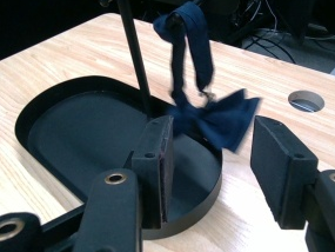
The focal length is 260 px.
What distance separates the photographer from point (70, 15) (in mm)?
1026

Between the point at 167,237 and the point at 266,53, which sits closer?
the point at 167,237

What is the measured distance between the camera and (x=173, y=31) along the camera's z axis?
191mm

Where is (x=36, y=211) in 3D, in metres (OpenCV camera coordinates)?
(-0.140, 0.091, 0.286)

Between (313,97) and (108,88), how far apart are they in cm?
31.6

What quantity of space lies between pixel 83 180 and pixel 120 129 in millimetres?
85

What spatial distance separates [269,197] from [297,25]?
1.679 m

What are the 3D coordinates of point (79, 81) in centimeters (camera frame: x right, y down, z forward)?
(-13.6, -6.9, 41.3)

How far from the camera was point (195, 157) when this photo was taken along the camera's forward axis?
0.303m

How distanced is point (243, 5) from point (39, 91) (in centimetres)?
161.9

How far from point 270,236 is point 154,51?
392 millimetres

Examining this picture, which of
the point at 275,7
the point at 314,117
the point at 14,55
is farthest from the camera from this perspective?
the point at 275,7

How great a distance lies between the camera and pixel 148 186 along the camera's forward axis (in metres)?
0.075

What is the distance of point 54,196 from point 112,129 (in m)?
0.109

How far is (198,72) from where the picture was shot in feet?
0.662

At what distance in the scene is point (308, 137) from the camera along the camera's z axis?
0.991ft

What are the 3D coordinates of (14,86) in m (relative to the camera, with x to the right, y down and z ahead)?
(-0.267, -0.069, 0.477)

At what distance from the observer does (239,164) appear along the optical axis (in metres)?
0.289

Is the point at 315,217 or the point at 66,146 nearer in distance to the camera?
the point at 315,217

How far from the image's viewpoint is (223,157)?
300 mm

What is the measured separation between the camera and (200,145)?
31.4cm

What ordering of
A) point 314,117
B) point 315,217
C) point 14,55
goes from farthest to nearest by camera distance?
point 14,55, point 314,117, point 315,217

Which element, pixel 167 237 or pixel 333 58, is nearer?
pixel 167 237
